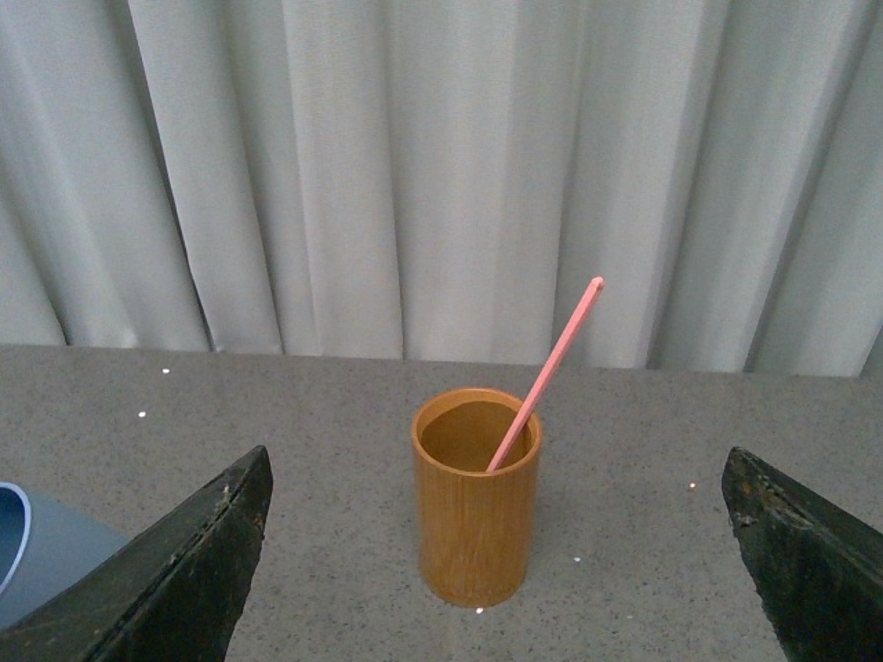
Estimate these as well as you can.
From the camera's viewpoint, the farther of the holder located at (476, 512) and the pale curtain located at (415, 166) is the pale curtain.
